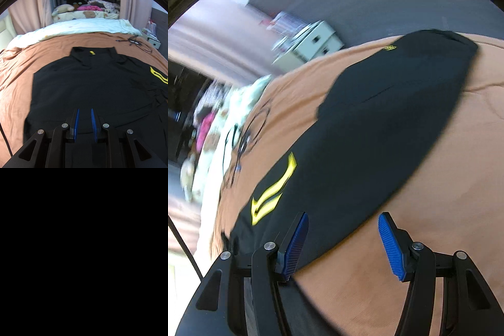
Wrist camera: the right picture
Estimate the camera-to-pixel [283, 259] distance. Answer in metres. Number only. 0.066
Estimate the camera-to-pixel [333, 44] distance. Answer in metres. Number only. 1.093
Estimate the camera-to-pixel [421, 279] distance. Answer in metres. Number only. 0.047
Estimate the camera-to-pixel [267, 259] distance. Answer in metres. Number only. 0.064
